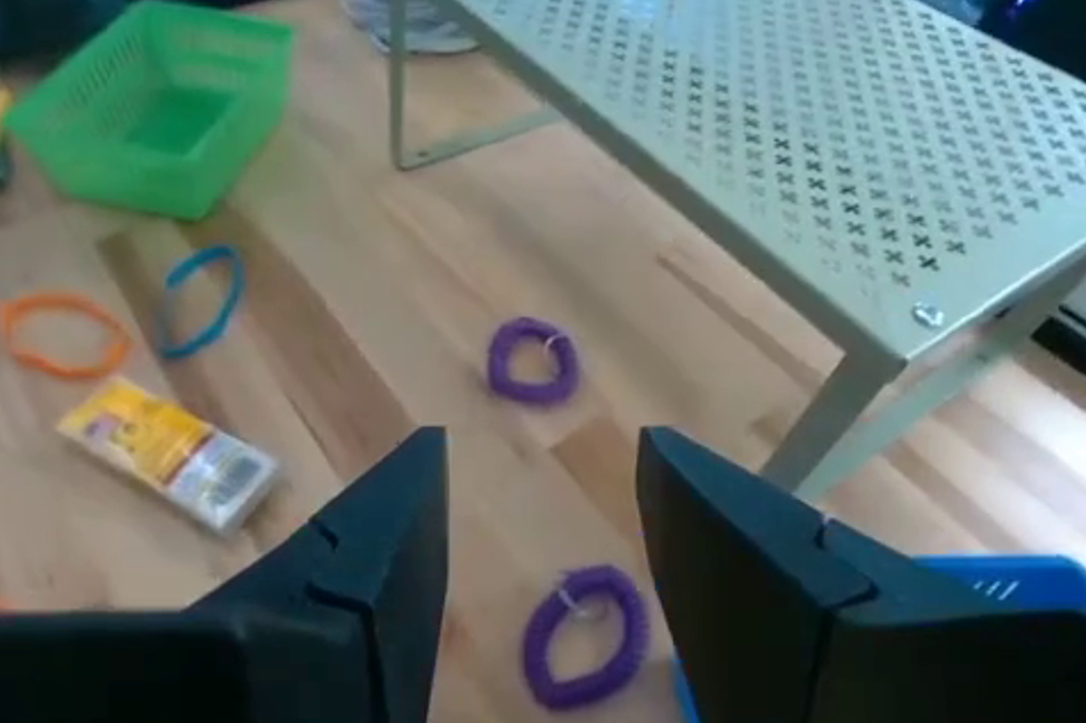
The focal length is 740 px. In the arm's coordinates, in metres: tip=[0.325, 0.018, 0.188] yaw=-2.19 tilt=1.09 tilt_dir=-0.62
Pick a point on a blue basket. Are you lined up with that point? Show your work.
Blue basket: pixel (1043, 585)
Going straight down, the gripper lands: below the picture
Gap right in the picture ≈ 0.189 m
Gap up in the picture ≈ 0.046 m
Picture right, in the arm's axes = (cos(yaw), sin(yaw)) = (cos(-2.19), sin(-2.19)) = (-0.580, -0.814)
Picture up, in the arm's axes = (-sin(yaw), cos(yaw)) = (0.814, -0.580)
Move = gap right × picture right + gap up × picture up = 0.189 × (-0.580, -0.814) + 0.046 × (0.814, -0.580) = (-0.072, -0.181) m
Goal = tip + move = (0.325, 0.018) + (-0.072, -0.181) = (0.253, -0.163) m
Length of the move = √((-0.072)² + (-0.181)²) = 0.195 m
Lined up (within 0.02 m)? 0.195 ≥ 0.02, so no
